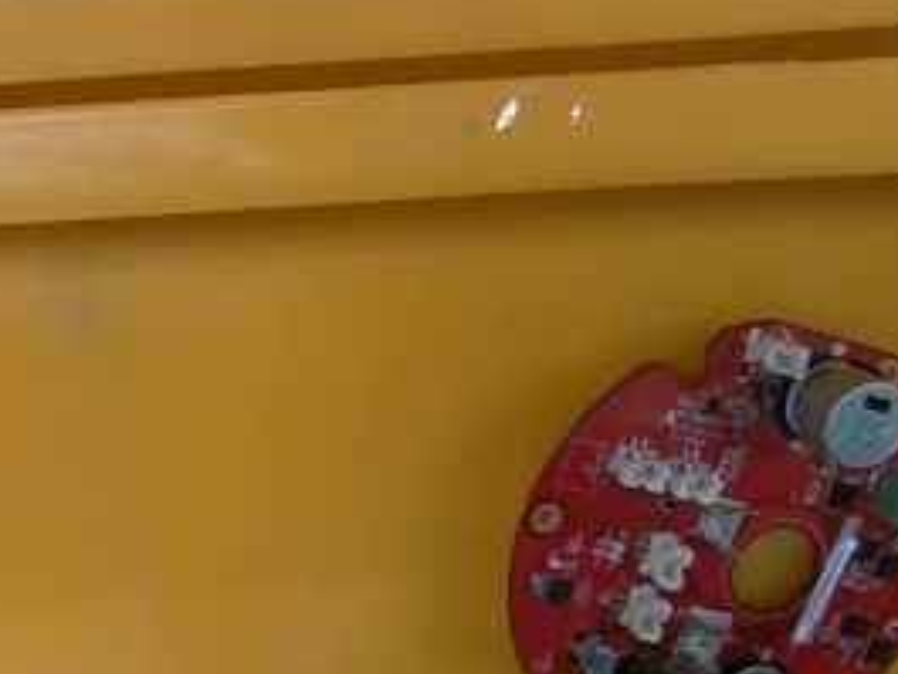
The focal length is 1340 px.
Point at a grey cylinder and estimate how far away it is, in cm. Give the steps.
Location: (855, 418)
Opposite edges: (830, 455), (869, 377)
Size in pixels = sqrt((869 - 830)**2 + (455 - 377)**2) = 87 px
True size ~ 1.5 cm
Depth = focal length * true size / size in pixels = 1340 * 1.5 / 87 = 23.1 cm
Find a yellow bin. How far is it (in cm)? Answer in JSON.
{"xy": [52, 191], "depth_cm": 18.0}
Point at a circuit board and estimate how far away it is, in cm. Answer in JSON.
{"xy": [628, 553], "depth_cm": 25.0}
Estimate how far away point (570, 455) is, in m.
0.243
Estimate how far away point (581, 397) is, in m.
0.254
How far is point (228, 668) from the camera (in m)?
0.273
